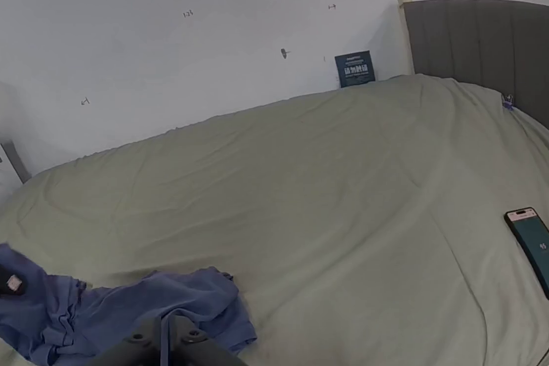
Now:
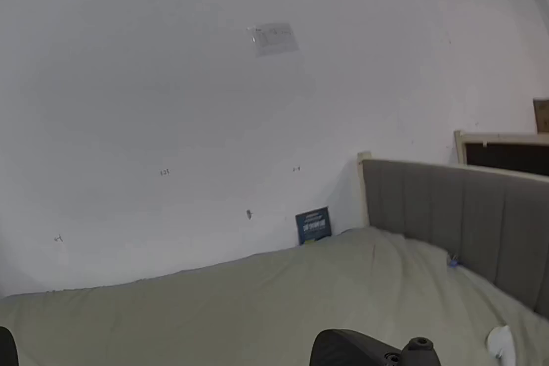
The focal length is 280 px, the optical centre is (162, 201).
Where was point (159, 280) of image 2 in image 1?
[191, 126]
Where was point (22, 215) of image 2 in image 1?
[46, 86]
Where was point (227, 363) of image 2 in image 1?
[263, 179]
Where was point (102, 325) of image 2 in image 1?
[130, 169]
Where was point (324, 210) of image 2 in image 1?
[366, 54]
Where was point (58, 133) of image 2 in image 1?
out of view
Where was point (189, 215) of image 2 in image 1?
[218, 57]
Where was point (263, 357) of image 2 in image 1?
[305, 172]
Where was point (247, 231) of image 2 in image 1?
[283, 73]
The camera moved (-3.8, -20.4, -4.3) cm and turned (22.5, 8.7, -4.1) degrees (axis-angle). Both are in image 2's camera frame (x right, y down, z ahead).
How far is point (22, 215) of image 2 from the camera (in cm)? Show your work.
Match in image 1: (46, 86)
Lens distortion: too large to triangulate
Depth ≈ 143.5 cm
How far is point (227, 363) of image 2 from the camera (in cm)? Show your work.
Match in image 1: (263, 179)
Lens distortion: too large to triangulate
Depth ≈ 59.5 cm
